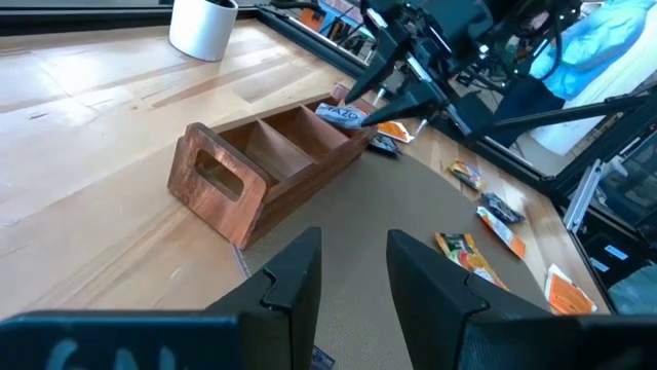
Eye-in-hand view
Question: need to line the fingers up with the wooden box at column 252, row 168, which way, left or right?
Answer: left

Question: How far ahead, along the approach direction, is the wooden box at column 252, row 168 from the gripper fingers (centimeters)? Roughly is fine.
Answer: 11

